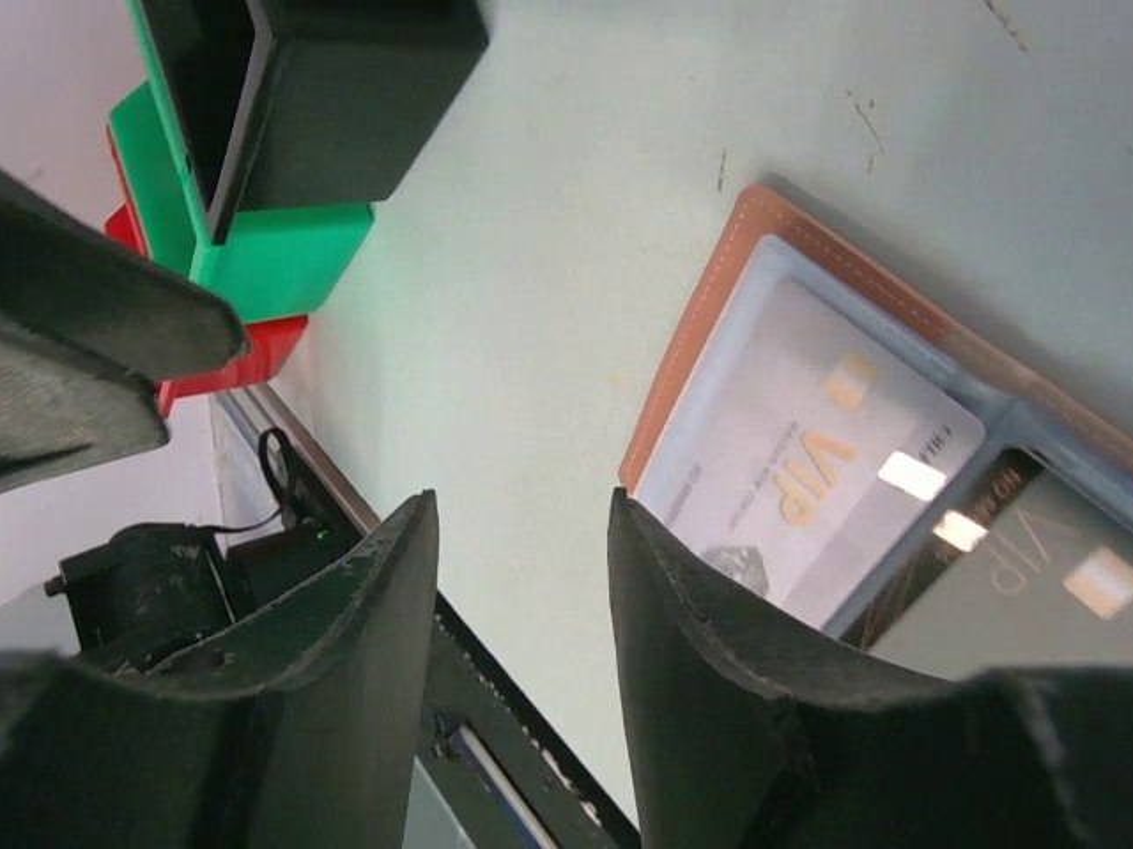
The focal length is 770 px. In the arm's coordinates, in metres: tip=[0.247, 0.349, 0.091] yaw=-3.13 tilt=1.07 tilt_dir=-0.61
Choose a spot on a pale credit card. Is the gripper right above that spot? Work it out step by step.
Pale credit card: pixel (811, 450)
Where the gripper would land: (756, 439)
Offset right in the image ≈ 0.015 m
Offset up in the image ≈ 0.002 m
Image right, in the arm's axes = (cos(yaw), sin(yaw)) = (cos(-3.13), sin(-3.13)) = (-1.000, -0.012)
Image up, in the arm's axes = (-sin(yaw), cos(yaw)) = (0.012, -1.000)
Move = offset right · image right + offset up · image up = 0.015 · (-1.000, -0.012) + 0.002 · (0.012, -1.000) = (-0.015, -0.002) m
New position = tip + move = (0.247, 0.349) + (-0.015, -0.002) = (0.232, 0.347) m
Distance to move = √((-0.015)² + (-0.002)²) = 0.015 m
Lined up (within 0.02 m)? 0.015 < 0.02, so yes
